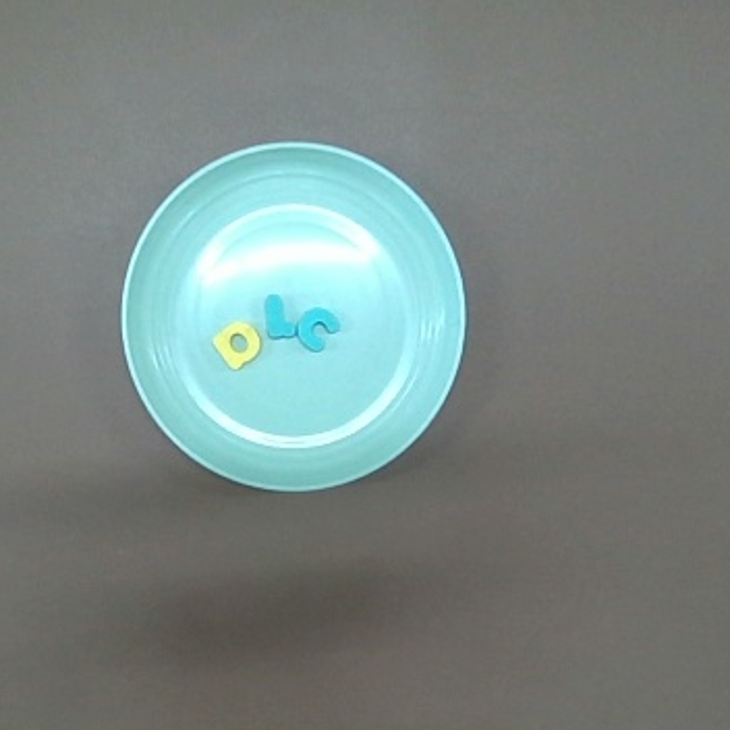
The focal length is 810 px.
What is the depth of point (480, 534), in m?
0.517
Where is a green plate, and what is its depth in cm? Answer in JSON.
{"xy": [295, 291], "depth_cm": 48.0}
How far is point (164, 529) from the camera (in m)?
0.512
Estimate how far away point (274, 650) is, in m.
0.529
